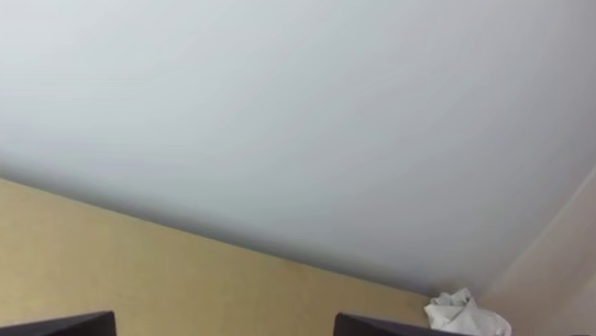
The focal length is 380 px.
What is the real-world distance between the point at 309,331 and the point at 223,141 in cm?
32.5

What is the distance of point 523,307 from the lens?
1.364 m

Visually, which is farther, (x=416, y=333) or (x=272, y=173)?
(x=272, y=173)

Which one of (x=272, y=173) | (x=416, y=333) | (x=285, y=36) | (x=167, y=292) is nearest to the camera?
(x=416, y=333)

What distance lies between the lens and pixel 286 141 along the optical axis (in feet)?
2.104

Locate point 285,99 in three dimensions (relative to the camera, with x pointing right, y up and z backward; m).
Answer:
(-0.018, 0.108, -0.597)

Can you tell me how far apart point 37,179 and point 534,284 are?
5.386ft

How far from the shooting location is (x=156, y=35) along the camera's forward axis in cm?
48.7

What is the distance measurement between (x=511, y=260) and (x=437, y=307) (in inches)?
19.58

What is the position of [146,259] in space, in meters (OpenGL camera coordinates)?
(-0.195, -0.117, -0.454)

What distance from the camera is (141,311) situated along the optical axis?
38.2 cm

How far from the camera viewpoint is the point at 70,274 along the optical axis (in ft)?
1.188

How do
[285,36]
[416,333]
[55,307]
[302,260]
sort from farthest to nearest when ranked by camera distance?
[302,260], [285,36], [55,307], [416,333]

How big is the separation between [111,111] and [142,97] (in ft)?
0.176

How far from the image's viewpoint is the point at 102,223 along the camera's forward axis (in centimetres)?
45.9

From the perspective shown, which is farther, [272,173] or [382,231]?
[382,231]

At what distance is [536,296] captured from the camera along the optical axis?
134.3 cm

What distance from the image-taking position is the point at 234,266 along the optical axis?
54.6 cm

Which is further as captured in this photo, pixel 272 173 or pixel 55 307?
pixel 272 173

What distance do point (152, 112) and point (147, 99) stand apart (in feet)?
0.075

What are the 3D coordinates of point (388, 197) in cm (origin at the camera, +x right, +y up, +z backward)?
(19.0, -5.7, -77.7)

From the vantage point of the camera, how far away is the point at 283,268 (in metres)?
0.609

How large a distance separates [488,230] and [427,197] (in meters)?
0.306
